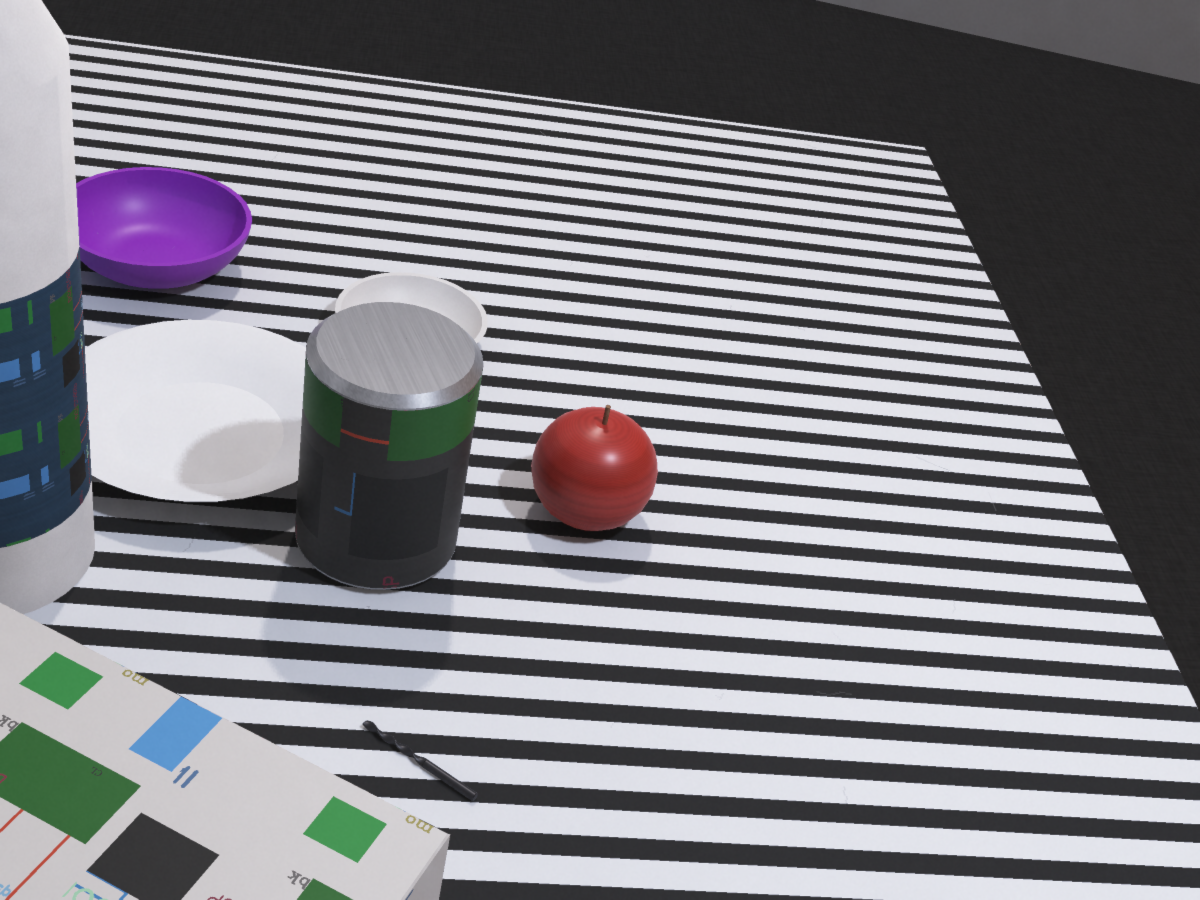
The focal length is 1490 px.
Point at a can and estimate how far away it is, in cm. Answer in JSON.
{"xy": [385, 443], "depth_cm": 60.7}
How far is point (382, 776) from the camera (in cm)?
58.6
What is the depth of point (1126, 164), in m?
3.155
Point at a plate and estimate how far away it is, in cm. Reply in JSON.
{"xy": [195, 410], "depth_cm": 73.3}
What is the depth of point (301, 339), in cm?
80.0
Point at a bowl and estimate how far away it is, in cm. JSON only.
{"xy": [159, 226], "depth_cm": 85.1}
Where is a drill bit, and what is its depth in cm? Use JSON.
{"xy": [424, 762], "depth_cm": 59.0}
